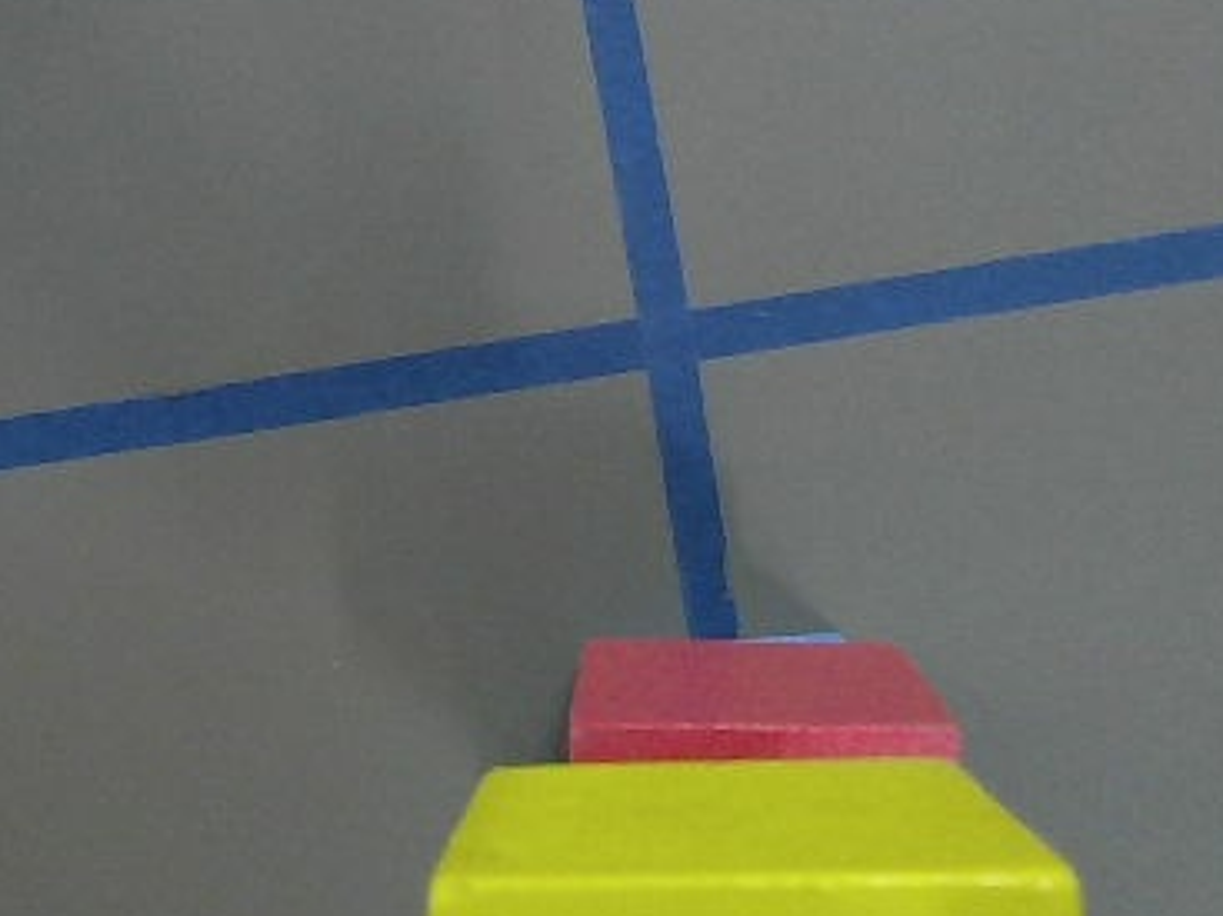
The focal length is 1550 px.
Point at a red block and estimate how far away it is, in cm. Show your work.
Position in the image: (881, 697)
Opposite edges: (574, 701), (941, 701)
Apparent size = 941 − 574 = 367 px
Actual size ≈ 5.2 cm
Depth = focal length × actual size / apparent size = 1550 × 5.2 / 367 = 22.0 cm
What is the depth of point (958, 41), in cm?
29.6
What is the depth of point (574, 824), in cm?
16.2
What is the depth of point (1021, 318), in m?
0.296
